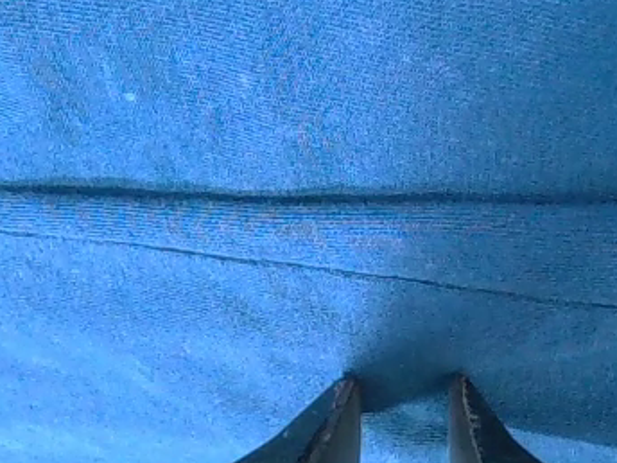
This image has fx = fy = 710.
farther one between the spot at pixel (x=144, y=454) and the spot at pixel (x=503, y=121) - the spot at pixel (x=144, y=454)
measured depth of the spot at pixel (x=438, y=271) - 122 mm
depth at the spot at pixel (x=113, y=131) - 129 mm
